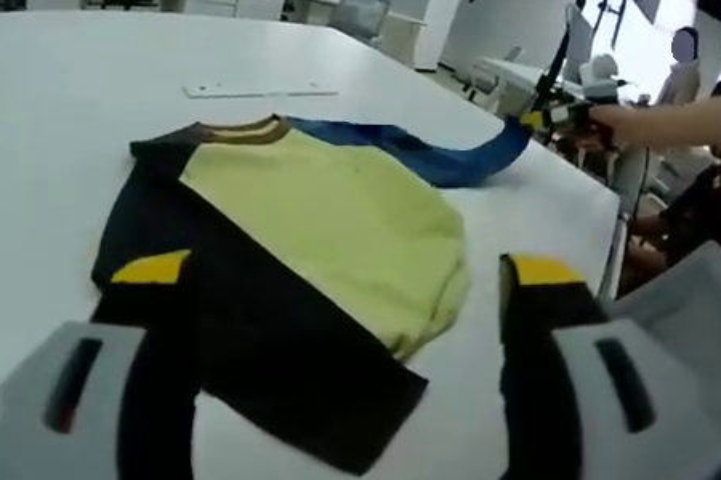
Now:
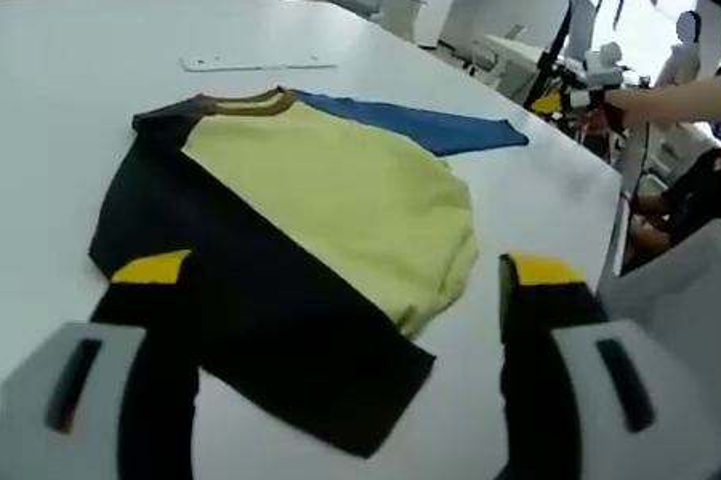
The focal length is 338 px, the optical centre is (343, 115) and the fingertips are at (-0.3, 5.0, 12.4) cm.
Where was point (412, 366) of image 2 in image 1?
[404, 388]
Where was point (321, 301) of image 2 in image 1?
[315, 326]
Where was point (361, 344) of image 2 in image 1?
[353, 368]
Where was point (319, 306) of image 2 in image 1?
[313, 330]
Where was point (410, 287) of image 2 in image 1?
[403, 314]
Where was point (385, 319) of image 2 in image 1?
[378, 344]
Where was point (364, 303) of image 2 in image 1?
[357, 328]
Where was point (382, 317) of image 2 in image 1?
[375, 342]
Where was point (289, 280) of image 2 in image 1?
[283, 306]
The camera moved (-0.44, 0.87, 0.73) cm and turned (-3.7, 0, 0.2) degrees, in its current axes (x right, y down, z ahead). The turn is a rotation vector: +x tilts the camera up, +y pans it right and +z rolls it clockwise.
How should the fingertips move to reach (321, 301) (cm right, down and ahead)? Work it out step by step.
Match in image 1: (315, 326)
Lens distortion: too large to triangulate
Estimated depth ≈ 18.1 cm
Right of the camera ≈ -1.4 cm
Down from the camera ≈ 11.2 cm
From the fingertips = (right, down, depth) − fingertips = (-1.4, 11.2, 18.1) − (-0.3, 5.0, 12.4) = (-1.1, 6.2, 5.7) cm
Would closing now pinch that exact spot? no
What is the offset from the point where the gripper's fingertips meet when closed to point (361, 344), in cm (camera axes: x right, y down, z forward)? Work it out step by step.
Match in image 1: (353, 368)
Lens distortion: too large to triangulate
Estimated depth ≈ 16.6 cm
Right of the camera ≈ 1.0 cm
Down from the camera ≈ 13.6 cm
From the fingertips = (right, down, depth) − fingertips = (1.0, 13.6, 16.6) − (-0.3, 5.0, 12.4) = (1.3, 8.6, 4.2) cm
Would closing now pinch that exact spot? no
